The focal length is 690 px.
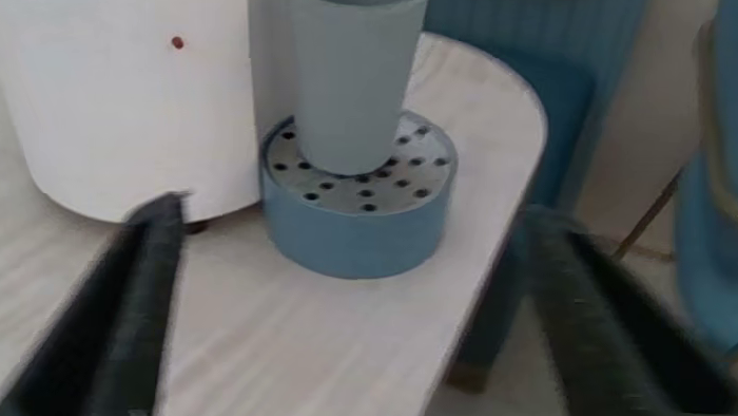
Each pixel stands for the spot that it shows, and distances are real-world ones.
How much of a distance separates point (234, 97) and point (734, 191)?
2.098ft

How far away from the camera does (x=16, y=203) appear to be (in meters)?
0.472

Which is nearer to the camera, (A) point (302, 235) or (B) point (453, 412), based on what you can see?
(A) point (302, 235)

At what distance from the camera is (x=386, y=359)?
0.381 m

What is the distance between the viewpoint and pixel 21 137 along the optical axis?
43.8cm

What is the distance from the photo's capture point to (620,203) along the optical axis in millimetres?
1530

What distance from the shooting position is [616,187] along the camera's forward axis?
4.969 ft

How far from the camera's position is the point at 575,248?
4.96 inches

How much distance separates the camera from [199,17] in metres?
0.368

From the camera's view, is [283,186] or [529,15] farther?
[529,15]

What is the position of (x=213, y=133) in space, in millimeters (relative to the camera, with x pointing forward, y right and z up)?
(411, -95, 45)

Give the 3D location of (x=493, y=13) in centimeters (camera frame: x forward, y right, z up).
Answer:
(136.4, 22.9, 36.8)

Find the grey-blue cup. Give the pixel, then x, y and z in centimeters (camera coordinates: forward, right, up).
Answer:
(357, 58), at (38.1, -0.8, 8.1)

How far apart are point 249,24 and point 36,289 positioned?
0.208 metres

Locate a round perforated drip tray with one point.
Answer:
[357,205]

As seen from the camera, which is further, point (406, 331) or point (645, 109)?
point (645, 109)

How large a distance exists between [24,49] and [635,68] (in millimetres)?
1202

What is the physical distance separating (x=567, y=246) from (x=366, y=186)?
30.2 cm

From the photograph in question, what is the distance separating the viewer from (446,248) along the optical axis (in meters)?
0.456
